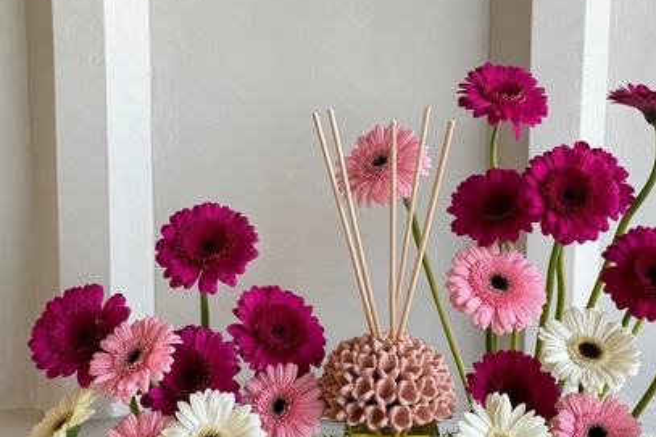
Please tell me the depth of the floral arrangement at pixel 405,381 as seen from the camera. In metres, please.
From the lens, the floral arrangement at pixel 405,381 is about 1.41 m away.
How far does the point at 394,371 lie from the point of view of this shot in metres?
Looking through the camera, the point at 394,371 is about 1.42 m away.
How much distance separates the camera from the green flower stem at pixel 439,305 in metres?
The green flower stem at pixel 439,305 sits 1.58 m from the camera.
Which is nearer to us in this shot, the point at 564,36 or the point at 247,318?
The nearer to the camera, of the point at 564,36 and the point at 247,318, is the point at 247,318.
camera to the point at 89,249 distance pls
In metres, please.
From where the picture was taken, the point at 89,249 is about 1.77 m away.
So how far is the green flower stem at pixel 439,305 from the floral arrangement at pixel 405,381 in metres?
The segment joining the green flower stem at pixel 439,305 and the floral arrangement at pixel 405,381 has a length of 0.18 m.
